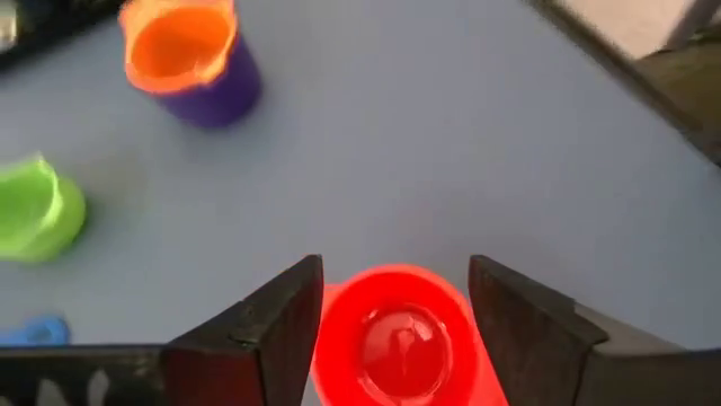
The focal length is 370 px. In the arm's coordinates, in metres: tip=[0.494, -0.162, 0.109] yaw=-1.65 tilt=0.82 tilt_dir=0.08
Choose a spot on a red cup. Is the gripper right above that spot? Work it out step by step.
Red cup: pixel (393, 345)
Spot straight below the gripper: (413, 322)
Gap right in the image ≈ -0.012 m
Gap up in the image ≈ -0.012 m
Image right, in the arm's axes = (cos(yaw), sin(yaw)) = (cos(-1.65), sin(-1.65)) = (-0.079, -0.997)
Image up, in the arm's axes = (-sin(yaw), cos(yaw)) = (0.997, -0.079)
Move = gap right × image right + gap up × image up = -0.012 × (-0.079, -0.997) + (-0.012) × (0.997, -0.079) = (-0.011, 0.013) m
New position = tip + move = (0.494, -0.162) + (-0.011, 0.013) = (0.483, -0.149) m
Length of the move = √((-0.011)² + 0.013²) = 0.017 m
Lined up (within 0.02 m)? 0.017 < 0.02, so yes
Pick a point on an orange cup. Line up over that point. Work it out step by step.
Orange cup: pixel (180, 41)
Spot straight below the gripper: (413, 322)
Gap right in the image ≈ -0.157 m
Gap up in the image ≈ 0.196 m
Image right, in the arm's axes = (cos(yaw), sin(yaw)) = (cos(-1.65), sin(-1.65)) = (-0.079, -0.997)
Image up, in the arm's axes = (-sin(yaw), cos(yaw)) = (0.997, -0.079)
Move = gap right × image right + gap up × image up = -0.157 × (-0.079, -0.997) + 0.196 × (0.997, -0.079) = (0.208, 0.141) m
New position = tip + move = (0.494, -0.162) + (0.208, 0.141) = (0.702, -0.021) m
Length of the move = √(0.208² + 0.141²) = 0.251 m
Lined up already (within 0.02 m)? 0.251 ≥ 0.02, so no
